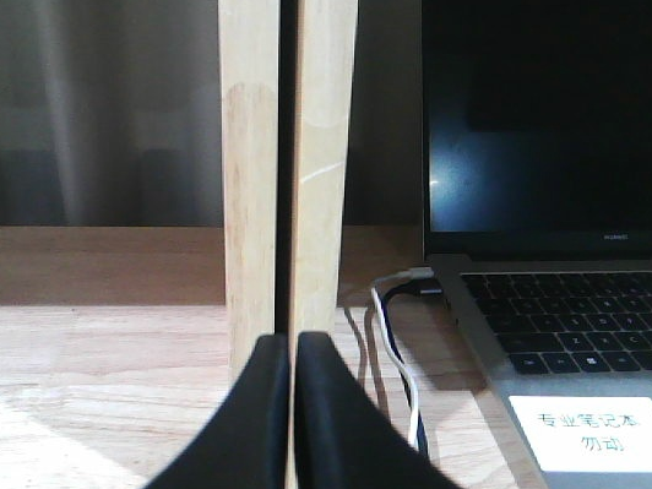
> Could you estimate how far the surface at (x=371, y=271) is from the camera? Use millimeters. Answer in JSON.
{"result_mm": 472}
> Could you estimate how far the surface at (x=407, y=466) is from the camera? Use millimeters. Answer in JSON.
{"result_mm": 76}
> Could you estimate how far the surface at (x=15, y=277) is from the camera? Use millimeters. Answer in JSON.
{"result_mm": 425}
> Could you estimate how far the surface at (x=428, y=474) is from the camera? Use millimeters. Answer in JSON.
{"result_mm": 74}
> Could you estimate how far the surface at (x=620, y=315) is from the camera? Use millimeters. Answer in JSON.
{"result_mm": 418}
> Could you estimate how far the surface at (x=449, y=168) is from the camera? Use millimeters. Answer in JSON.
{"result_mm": 475}
